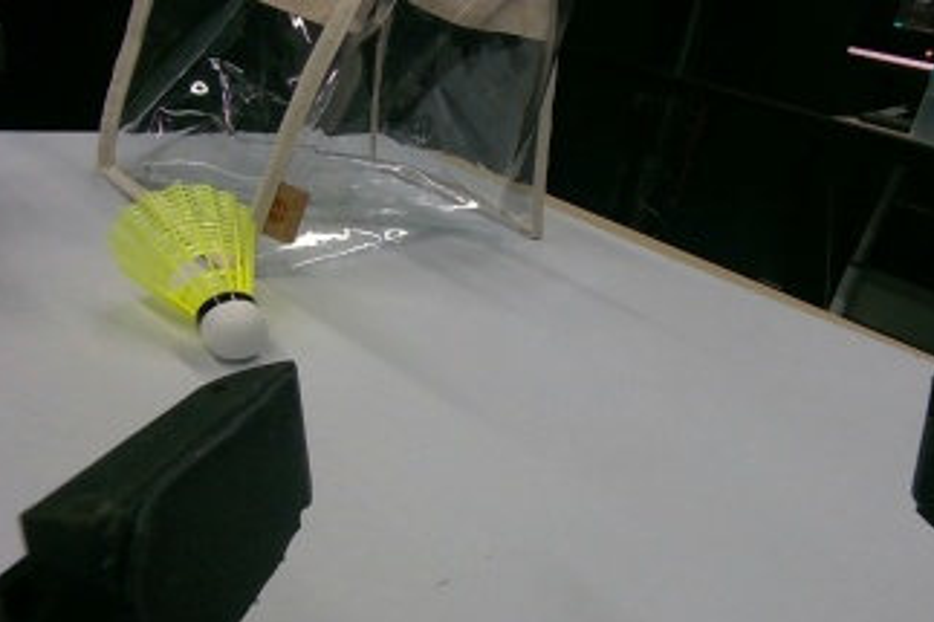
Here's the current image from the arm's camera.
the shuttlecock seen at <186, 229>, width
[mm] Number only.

75

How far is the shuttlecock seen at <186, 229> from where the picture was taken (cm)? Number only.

28.4

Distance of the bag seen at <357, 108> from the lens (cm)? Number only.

40.5

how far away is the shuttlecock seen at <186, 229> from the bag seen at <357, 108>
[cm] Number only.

16.3

